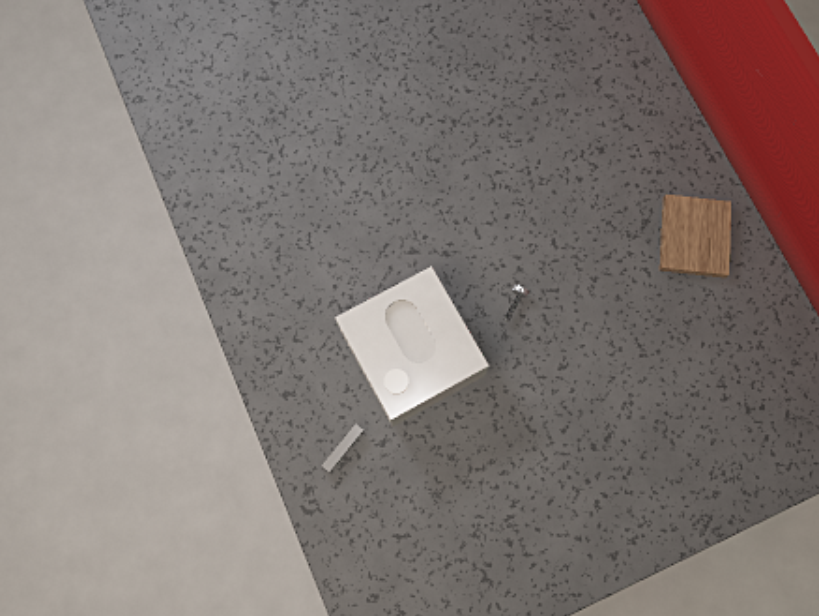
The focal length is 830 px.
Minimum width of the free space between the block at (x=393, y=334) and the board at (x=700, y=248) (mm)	265
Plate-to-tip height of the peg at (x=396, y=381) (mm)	7
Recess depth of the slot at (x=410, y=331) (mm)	7
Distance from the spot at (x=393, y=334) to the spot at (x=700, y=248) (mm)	412
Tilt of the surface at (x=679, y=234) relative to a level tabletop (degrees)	0
